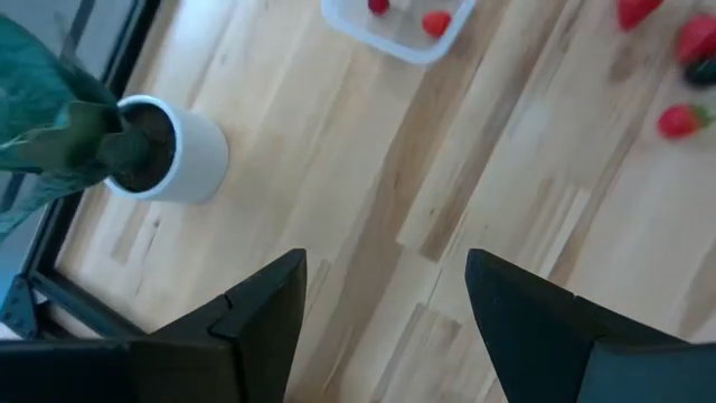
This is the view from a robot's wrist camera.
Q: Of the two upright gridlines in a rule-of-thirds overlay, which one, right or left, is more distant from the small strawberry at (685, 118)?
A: Left
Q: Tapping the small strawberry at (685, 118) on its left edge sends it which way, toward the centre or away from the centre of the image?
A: Away from the centre
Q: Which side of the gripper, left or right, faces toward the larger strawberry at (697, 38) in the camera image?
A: Right
